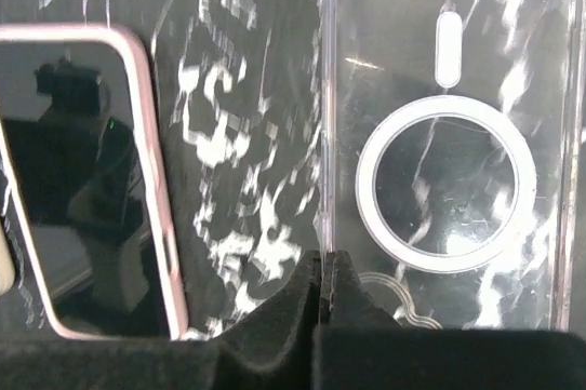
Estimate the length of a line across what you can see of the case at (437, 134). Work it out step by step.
True size ≈ 9.4 cm
Edge pixels: (325, 134), (578, 135)
Size in the image = √((578 - 325)² + (135 - 134)²) = 253 px
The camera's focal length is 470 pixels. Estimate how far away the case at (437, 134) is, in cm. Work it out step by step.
Depth = focal length · true size / size in the image = 470 · 9.4 / 253 = 17.5 cm
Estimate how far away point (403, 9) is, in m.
0.166
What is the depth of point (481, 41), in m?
0.165
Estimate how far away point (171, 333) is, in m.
0.227
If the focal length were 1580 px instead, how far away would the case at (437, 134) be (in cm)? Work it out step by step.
Depth = focal length · true size / size in the image = 1580 · 9.4 / 253 = 58.7 cm
